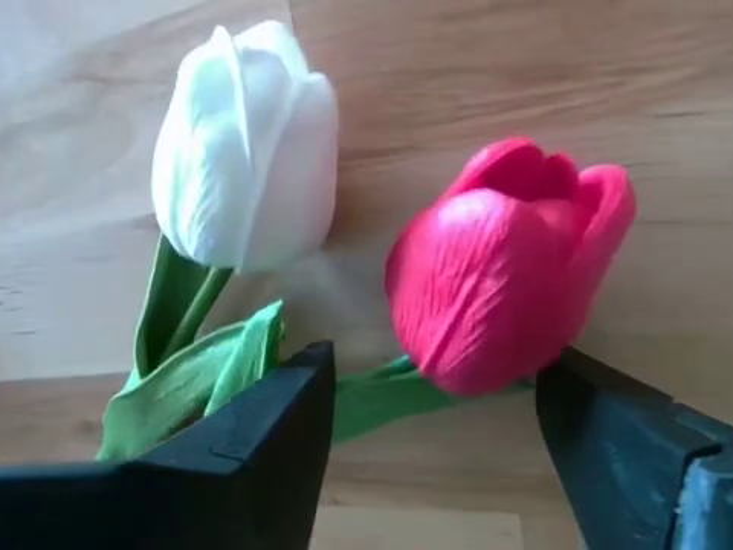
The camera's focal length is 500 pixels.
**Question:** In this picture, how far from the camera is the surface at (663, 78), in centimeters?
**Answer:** 8.5cm

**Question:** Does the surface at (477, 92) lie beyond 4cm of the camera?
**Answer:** yes

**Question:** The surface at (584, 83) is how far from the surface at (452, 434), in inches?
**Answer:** 3.2in

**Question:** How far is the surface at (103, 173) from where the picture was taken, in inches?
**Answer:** 5.3in

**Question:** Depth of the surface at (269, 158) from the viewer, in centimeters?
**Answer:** 7.8cm

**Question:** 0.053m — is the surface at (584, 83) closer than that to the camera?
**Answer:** no

